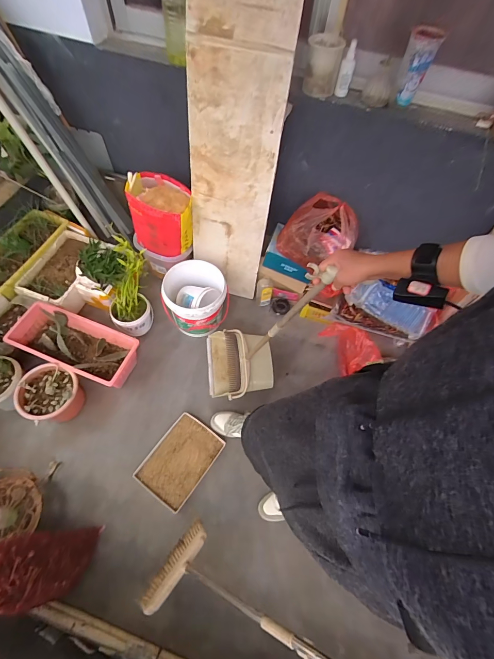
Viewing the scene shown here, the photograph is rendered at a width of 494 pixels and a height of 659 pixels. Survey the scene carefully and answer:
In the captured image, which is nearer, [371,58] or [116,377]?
[371,58]

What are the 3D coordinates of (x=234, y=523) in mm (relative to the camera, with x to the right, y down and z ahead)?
(-42, 669, 1091)

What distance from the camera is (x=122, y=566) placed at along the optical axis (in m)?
1.045

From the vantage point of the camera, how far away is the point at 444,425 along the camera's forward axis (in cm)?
22.7

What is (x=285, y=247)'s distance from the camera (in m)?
1.259

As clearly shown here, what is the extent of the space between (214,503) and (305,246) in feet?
3.238

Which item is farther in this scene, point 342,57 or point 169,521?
point 169,521

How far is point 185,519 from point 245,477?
9.61 inches

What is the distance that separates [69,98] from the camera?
3.870 feet

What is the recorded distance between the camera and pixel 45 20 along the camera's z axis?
100.4cm

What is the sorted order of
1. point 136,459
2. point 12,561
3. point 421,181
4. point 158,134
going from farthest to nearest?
point 158,134, point 136,459, point 421,181, point 12,561

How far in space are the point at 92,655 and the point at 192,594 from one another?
0.957 feet

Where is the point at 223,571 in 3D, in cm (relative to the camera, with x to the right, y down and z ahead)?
(-7.7, 77.5, 101.3)

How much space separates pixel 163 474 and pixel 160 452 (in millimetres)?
78

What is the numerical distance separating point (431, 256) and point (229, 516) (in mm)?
1044

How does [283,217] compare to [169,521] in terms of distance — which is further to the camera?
[283,217]

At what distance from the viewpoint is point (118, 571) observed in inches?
40.81

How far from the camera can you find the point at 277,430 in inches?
25.91

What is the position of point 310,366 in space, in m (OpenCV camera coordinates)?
(0.288, 0.169, 1.428)

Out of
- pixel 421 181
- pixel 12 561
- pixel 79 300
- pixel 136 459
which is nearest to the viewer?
pixel 12 561

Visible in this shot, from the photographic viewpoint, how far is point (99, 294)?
1.387 metres

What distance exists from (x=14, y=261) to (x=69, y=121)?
24.21 inches

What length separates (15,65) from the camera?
1.015 m
